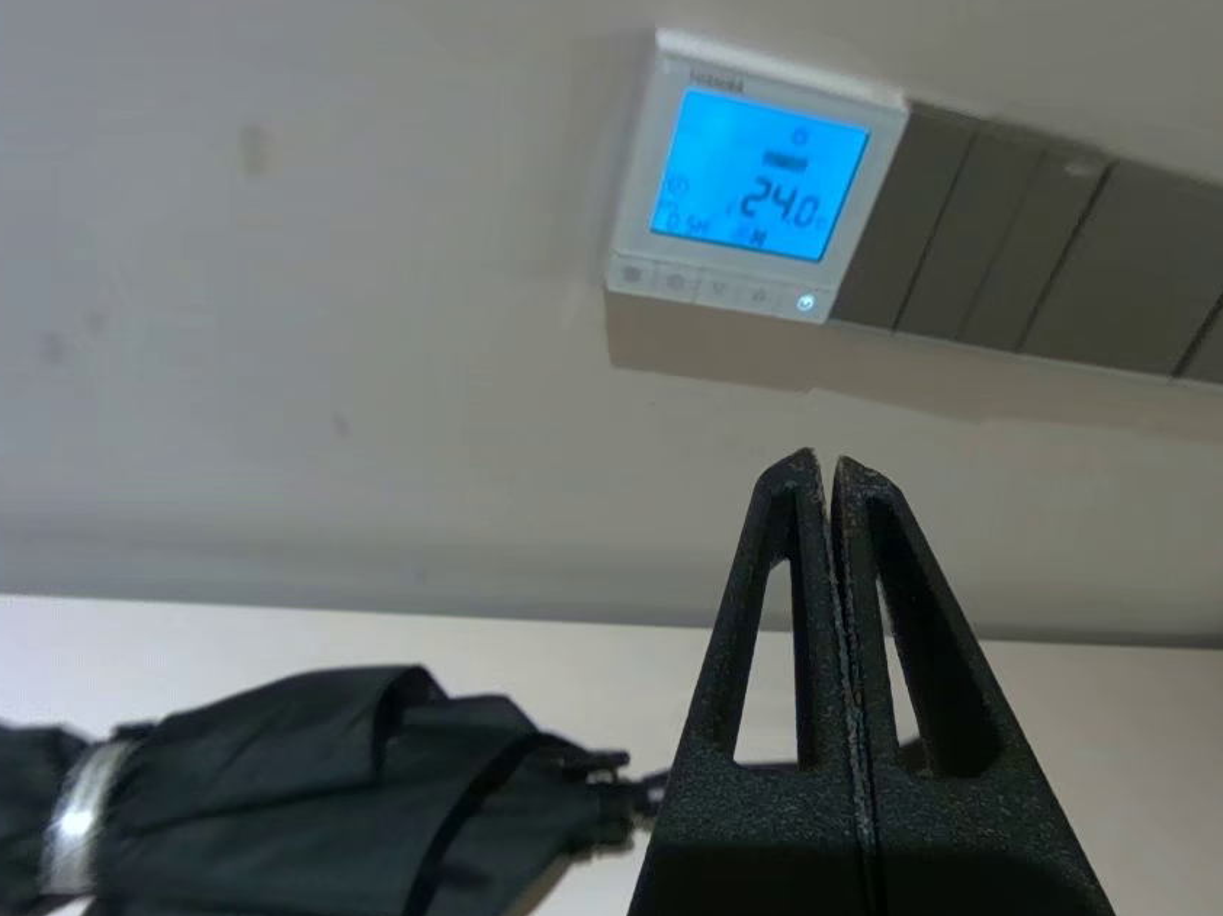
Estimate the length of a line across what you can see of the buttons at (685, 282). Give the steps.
Actual size ≈ 8.4 cm
Edges: (607, 270), (830, 306)
Apparent size = sqrt((830 - 607)^2 + (306 - 270)^2) = 226 px
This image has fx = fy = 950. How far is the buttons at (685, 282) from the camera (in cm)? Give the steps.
Distance from the camera = focal length * actual size / apparent size = 950 * 8.4 / 226 = 35.3 cm
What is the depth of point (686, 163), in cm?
30.5
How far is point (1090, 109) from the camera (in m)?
0.33
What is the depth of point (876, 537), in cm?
10.8
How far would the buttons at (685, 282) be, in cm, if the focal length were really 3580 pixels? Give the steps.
Distance from the camera = focal length * actual size / apparent size = 3580 * 8.4 / 226 = 133.1 cm
